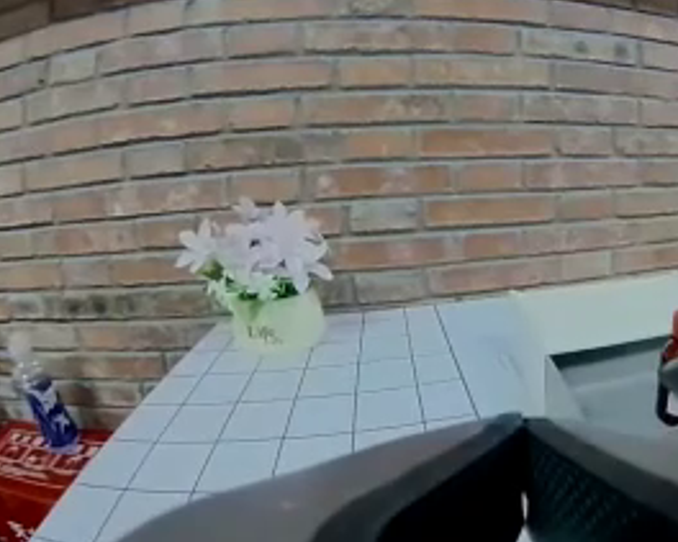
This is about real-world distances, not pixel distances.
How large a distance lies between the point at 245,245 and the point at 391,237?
9.69 inches

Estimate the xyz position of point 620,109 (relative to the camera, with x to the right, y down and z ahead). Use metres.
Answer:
(0.481, -0.294, 0.524)

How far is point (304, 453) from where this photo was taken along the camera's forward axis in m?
0.354

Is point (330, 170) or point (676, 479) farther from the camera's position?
point (330, 170)

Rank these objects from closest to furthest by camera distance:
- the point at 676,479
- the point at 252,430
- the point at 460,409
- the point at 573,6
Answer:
the point at 676,479 → the point at 460,409 → the point at 252,430 → the point at 573,6

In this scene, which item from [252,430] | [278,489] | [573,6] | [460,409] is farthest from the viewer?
[573,6]

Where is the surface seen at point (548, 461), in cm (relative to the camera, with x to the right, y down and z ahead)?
(4.8, 5.0, 8.3)

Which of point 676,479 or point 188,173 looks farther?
point 188,173

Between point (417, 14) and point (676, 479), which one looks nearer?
point (676, 479)

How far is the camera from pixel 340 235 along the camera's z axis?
25.63 inches

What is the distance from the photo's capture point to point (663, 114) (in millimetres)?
509

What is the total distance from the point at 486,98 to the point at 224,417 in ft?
1.880

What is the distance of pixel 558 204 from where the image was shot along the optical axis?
0.588 m

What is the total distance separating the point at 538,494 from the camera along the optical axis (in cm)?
9.0

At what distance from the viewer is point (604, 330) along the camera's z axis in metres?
0.308

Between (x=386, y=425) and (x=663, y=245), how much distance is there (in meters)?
0.646

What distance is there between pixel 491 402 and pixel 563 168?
44.0 centimetres

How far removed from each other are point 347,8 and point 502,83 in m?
0.280

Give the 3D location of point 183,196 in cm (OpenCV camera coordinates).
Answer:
(-25.9, -11.6, 67.1)

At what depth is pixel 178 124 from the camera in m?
0.643

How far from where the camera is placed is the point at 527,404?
0.346m

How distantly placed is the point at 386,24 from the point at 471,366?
0.529 meters

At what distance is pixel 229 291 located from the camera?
48.9 centimetres
